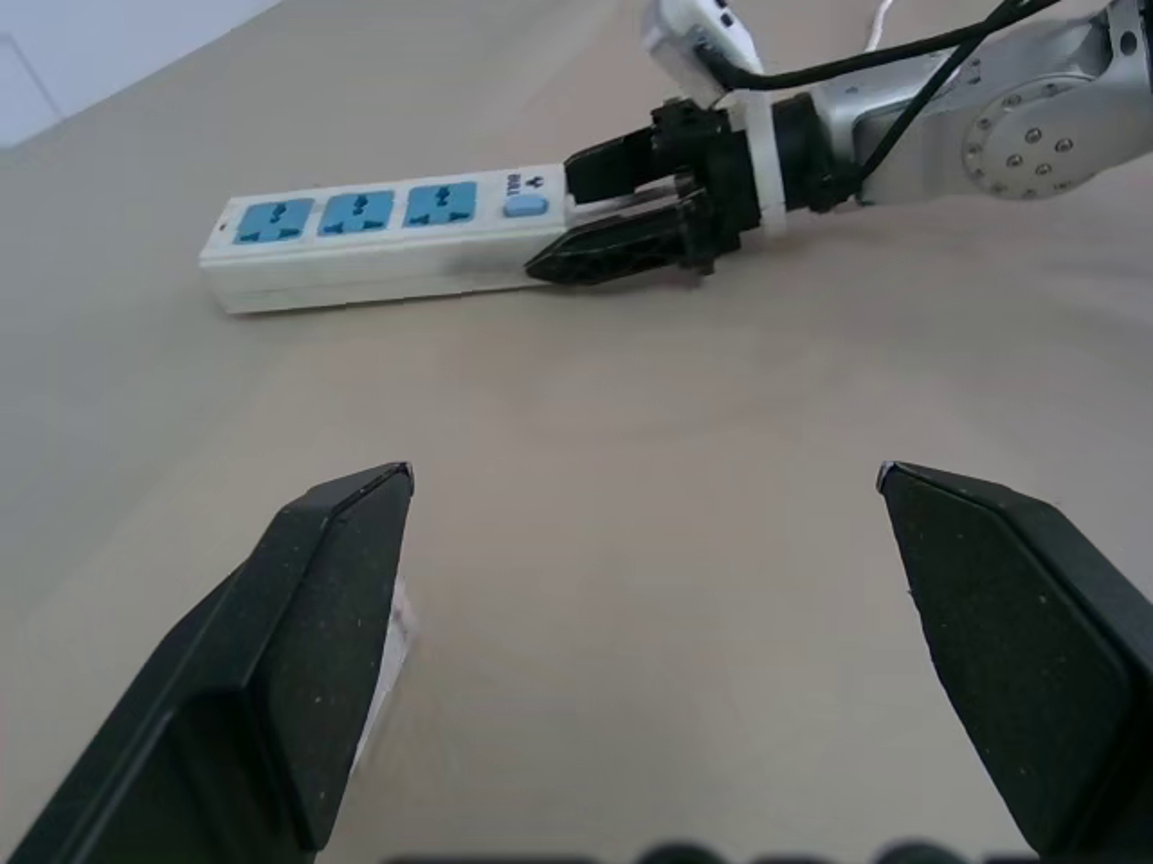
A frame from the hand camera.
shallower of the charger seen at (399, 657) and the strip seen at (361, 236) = the charger
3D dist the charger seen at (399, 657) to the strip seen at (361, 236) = 20 centimetres
